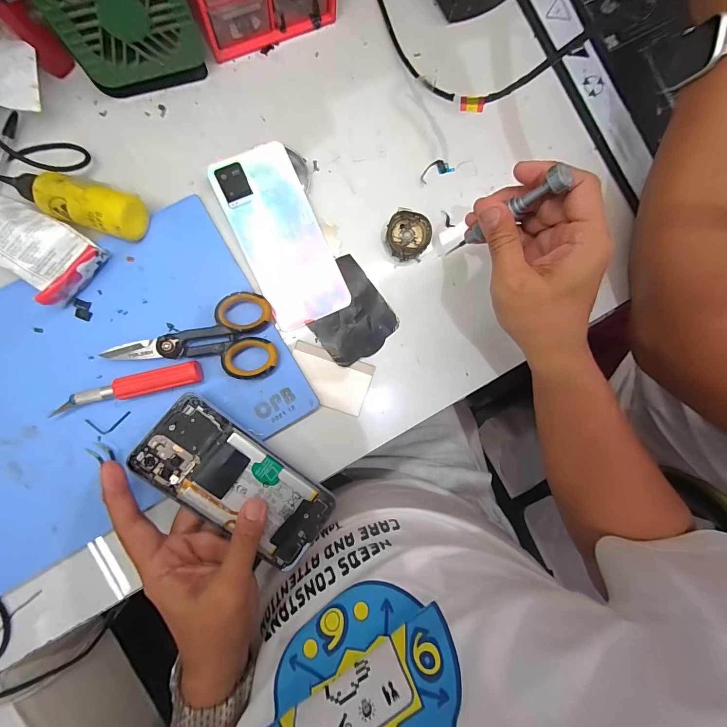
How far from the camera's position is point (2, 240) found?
0.284m

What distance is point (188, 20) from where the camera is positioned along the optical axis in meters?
0.287

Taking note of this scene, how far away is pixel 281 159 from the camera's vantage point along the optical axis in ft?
1.076

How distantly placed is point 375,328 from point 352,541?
20.3 cm

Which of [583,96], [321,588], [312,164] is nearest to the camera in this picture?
[321,588]

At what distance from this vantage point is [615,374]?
2.009ft

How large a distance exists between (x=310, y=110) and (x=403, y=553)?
0.423 metres

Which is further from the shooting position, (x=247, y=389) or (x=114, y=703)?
(x=114, y=703)

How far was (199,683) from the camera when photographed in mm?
261

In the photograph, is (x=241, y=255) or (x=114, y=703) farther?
(x=114, y=703)

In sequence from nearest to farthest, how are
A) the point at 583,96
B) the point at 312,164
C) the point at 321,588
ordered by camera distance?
the point at 321,588 < the point at 312,164 < the point at 583,96

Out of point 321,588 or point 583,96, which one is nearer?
point 321,588

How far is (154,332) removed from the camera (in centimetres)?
31.5

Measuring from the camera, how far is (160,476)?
285mm

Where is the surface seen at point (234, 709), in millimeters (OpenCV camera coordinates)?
(-99, 265, 276)

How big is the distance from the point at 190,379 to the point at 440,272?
250mm

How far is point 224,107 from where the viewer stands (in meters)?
0.341

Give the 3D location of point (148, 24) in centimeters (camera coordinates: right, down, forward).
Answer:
(-16.7, -26.3, 28.0)

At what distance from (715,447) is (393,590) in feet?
1.568

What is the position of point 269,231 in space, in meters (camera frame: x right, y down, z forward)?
(-0.087, -0.122, 0.333)

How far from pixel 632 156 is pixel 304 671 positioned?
0.562 metres

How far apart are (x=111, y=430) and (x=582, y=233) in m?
0.392

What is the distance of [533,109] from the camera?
1.230ft
